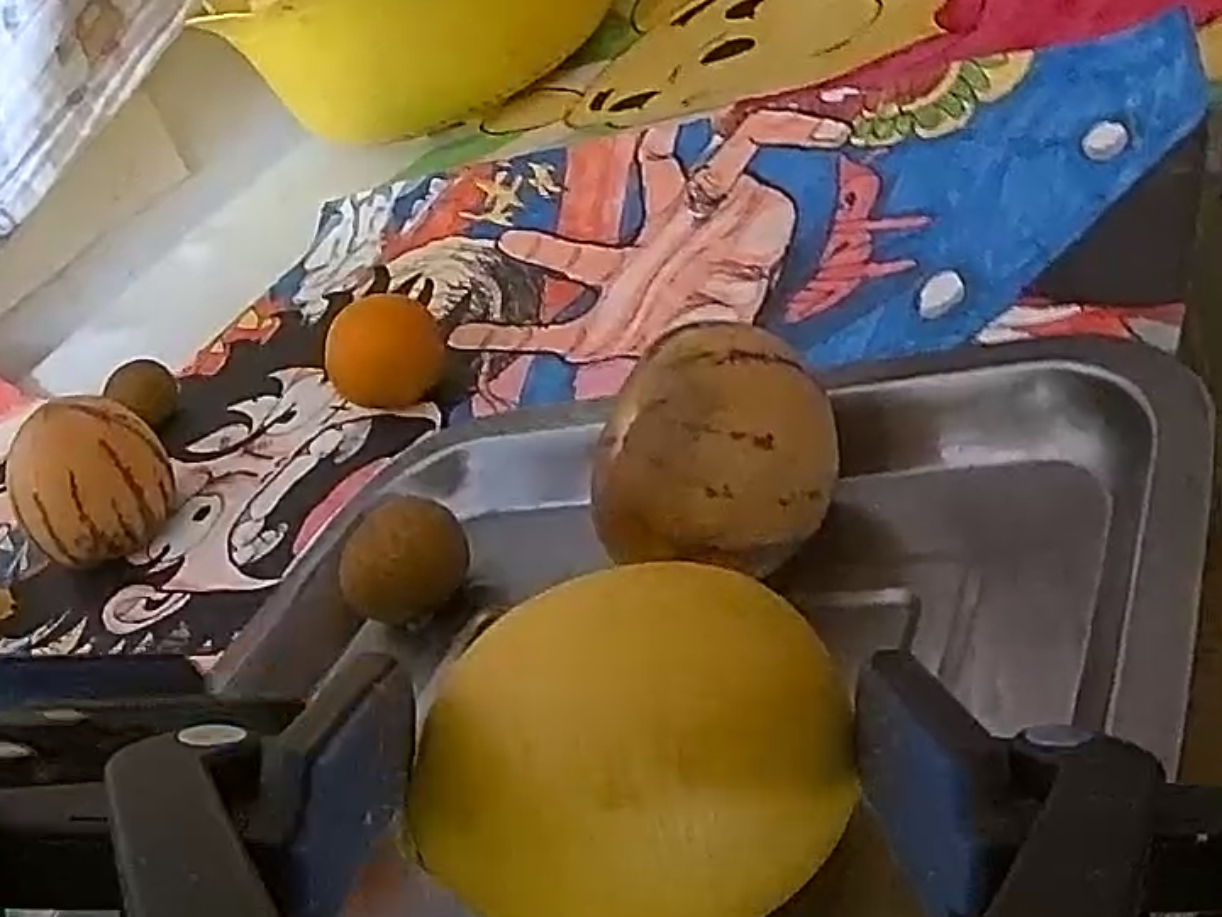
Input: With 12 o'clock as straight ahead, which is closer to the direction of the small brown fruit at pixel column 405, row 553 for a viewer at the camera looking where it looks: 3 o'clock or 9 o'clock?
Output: 9 o'clock
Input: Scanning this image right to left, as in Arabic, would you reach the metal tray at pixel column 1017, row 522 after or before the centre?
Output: before
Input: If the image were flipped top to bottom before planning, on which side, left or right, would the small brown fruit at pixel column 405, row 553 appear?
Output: left
